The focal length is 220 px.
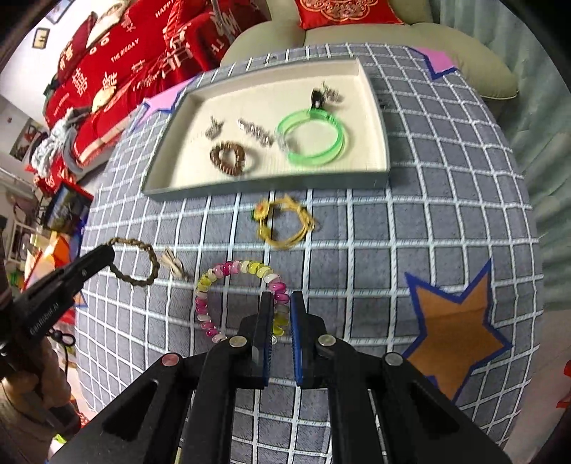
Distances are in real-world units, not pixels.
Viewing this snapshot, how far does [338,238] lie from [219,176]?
0.157 meters

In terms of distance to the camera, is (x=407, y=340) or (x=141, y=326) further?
(x=141, y=326)

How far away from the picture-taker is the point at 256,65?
12.25 inches

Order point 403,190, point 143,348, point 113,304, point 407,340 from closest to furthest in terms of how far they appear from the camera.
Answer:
point 407,340 → point 403,190 → point 143,348 → point 113,304

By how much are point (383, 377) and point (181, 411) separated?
6.6 cm

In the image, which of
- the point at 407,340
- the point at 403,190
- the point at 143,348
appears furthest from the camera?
the point at 143,348

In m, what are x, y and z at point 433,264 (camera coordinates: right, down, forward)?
(0.137, 0.018, 0.162)

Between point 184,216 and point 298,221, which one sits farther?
point 184,216

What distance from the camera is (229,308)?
0.667 feet

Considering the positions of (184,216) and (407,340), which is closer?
(407,340)

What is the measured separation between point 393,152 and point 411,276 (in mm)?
129

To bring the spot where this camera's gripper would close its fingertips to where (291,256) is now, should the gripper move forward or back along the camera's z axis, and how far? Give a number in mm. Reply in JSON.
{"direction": "forward", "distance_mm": 71}

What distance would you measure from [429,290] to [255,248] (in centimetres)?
16.8

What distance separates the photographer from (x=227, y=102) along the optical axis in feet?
0.944

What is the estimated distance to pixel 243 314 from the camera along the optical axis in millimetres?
198

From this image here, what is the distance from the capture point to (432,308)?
15.2 cm

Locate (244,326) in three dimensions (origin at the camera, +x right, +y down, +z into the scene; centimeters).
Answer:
(-1.5, 3.5, 8.8)

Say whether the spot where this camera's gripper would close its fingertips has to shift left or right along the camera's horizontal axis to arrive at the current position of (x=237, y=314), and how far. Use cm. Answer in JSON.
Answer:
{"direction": "left", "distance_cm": 4.2}

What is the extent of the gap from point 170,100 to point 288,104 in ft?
1.006

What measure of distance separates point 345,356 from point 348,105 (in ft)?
0.896

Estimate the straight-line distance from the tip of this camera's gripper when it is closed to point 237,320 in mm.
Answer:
89

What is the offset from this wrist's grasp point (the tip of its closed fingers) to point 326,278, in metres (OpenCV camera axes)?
(0.039, -0.006, 0.057)

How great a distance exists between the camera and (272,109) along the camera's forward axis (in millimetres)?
255

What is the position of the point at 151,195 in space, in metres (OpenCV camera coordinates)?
(-0.165, -0.063, 0.245)

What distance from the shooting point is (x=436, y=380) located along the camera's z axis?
131mm

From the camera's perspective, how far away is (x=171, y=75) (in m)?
0.617

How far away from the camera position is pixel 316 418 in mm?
153
